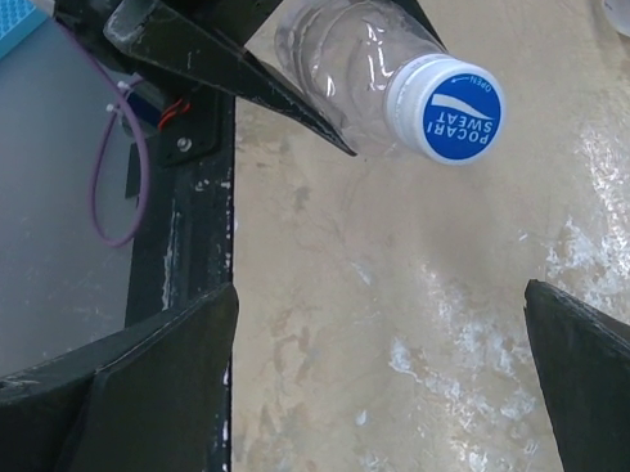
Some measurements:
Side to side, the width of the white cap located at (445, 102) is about 3.7 cm.
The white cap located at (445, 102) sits 14.0 cm from the camera.
